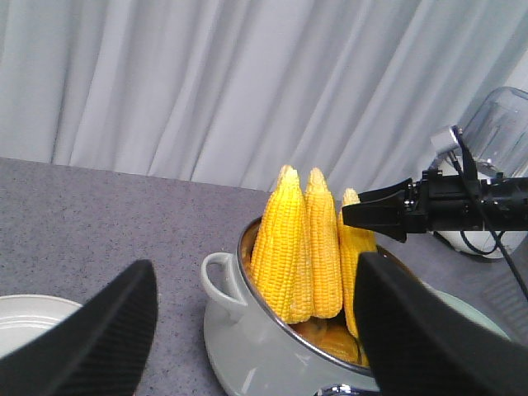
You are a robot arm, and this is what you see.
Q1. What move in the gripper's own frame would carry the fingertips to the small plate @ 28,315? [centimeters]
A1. Should be 22.0 cm left, 20.2 cm down and 23.6 cm forward.

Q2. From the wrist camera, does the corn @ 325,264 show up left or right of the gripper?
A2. I'd say right.

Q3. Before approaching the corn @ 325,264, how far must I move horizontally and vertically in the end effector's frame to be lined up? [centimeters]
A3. The sideways and vertical offset from the gripper's axis to the corn @ 325,264 is 8.9 cm right and 19.7 cm down.

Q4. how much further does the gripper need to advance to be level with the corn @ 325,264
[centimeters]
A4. 31.4 cm forward.

